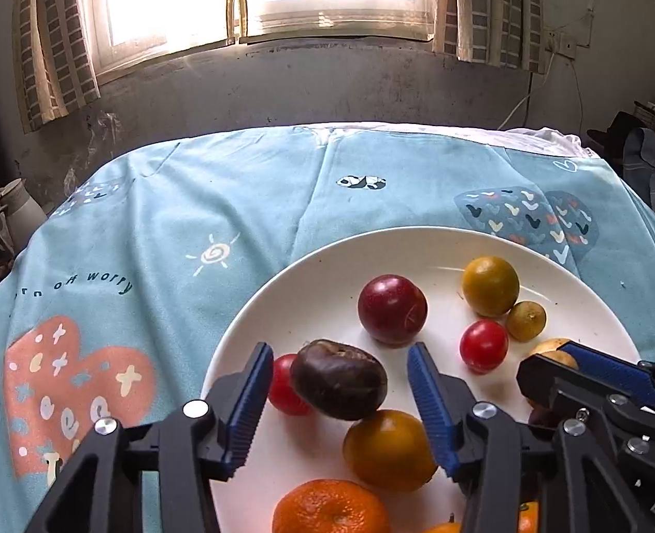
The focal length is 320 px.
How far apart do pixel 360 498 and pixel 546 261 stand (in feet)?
0.65

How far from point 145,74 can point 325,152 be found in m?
0.78

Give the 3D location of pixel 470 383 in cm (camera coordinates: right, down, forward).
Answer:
(8.1, 6.7, 16.0)

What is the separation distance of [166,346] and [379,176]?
28.3 centimetres

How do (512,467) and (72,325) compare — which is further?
(72,325)

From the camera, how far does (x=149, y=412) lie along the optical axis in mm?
148

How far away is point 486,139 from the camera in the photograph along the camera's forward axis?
0.43 m

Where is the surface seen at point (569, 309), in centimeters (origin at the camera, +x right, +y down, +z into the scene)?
(16.9, 3.0, 17.4)

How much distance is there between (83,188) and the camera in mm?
377

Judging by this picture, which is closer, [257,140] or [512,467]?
[512,467]

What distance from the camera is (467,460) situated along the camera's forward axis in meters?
0.06

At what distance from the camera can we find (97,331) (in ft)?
0.61

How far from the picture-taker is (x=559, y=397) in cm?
8.3

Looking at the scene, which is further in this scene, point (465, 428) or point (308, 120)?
point (308, 120)

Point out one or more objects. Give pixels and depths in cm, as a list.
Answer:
- yellow-orange citrus (387, 448): 10.9 cm
- large white oval plate (593, 301): 16.2 cm
- dark brown wrinkled fruit (337, 379): 11.4 cm

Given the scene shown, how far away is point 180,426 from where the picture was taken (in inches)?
2.66

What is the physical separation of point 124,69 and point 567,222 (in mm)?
1120

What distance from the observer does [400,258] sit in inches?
8.53
